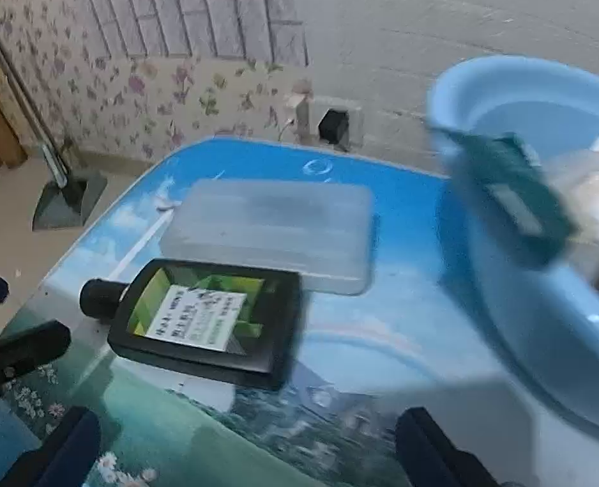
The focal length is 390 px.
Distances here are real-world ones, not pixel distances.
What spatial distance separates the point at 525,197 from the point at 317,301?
5.27 inches

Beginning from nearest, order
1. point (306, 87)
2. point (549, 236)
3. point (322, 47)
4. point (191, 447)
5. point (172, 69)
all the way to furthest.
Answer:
point (549, 236) < point (191, 447) < point (322, 47) < point (306, 87) < point (172, 69)

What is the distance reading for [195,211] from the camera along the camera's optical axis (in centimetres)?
22.0

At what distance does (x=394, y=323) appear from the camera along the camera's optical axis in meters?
0.19

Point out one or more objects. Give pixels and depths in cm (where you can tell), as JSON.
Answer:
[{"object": "basin", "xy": [566, 329]}, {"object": "green packet", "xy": [515, 201], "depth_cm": 8.7}]

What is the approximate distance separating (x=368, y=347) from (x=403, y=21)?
58.7 cm

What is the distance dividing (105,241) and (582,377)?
0.964ft

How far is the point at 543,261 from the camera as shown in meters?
0.09

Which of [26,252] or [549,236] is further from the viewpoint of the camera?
[26,252]

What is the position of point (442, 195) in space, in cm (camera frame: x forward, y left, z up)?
(26.3, -10.0, 3.6)

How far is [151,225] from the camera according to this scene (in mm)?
266

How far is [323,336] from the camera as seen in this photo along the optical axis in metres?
0.19

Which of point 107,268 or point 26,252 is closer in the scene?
point 107,268

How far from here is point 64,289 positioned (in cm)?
23.0

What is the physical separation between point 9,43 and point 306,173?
1.46 metres

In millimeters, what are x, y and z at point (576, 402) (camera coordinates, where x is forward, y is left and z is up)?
(130, -124, -62)

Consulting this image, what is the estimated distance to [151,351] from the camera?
166 mm

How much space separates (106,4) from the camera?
777mm
